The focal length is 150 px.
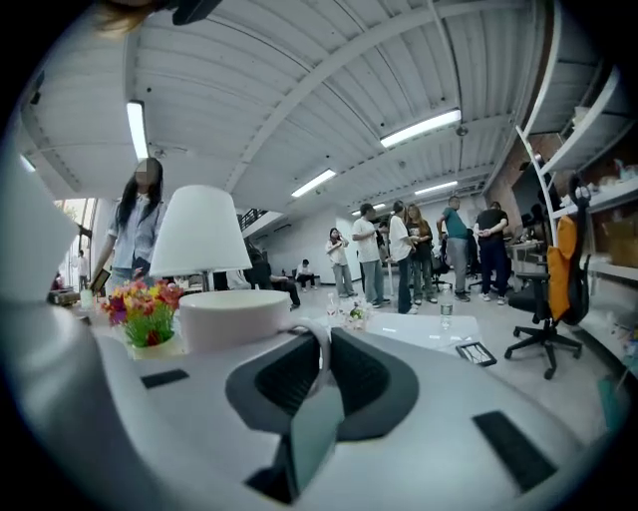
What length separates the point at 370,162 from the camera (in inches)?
120.52

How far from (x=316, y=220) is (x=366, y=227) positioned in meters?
3.673

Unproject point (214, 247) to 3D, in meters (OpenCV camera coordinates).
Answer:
(-0.183, -0.012, 0.225)

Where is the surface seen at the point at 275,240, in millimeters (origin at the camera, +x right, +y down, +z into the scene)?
(-2164, -645, 6786)

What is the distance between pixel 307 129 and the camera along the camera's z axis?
206.2 centimetres

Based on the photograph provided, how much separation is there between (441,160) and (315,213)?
4491 mm

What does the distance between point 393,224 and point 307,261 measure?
12.070ft

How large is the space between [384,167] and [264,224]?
4861 mm

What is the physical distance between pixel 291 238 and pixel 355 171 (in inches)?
153.52

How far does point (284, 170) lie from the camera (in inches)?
123.17

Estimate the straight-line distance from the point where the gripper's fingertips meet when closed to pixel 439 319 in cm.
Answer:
110.8

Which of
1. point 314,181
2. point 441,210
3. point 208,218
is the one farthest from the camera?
point 441,210

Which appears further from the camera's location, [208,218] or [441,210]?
[441,210]

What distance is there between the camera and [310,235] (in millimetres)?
5963

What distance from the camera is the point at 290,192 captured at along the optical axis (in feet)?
13.848

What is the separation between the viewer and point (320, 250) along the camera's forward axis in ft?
19.091

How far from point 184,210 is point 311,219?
19.227 feet

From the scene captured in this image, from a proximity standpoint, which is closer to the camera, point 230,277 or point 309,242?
point 230,277

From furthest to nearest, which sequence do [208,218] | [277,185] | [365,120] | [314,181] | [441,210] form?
[441,210], [277,185], [314,181], [365,120], [208,218]

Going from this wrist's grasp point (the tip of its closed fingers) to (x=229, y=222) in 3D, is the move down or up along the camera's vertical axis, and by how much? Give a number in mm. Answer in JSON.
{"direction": "up", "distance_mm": 116}

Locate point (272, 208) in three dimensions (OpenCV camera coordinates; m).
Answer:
(-1.649, -1.523, 4.748)

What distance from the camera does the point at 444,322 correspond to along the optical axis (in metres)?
0.695

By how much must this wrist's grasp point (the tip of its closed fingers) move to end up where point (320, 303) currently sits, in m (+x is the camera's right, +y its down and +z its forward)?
(-0.035, 1.110, 3.292)

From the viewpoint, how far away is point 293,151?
8.388 ft

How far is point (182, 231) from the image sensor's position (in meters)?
0.202

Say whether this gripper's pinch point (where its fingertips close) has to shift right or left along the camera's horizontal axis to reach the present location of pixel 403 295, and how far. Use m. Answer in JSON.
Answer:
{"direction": "right", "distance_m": 1.227}
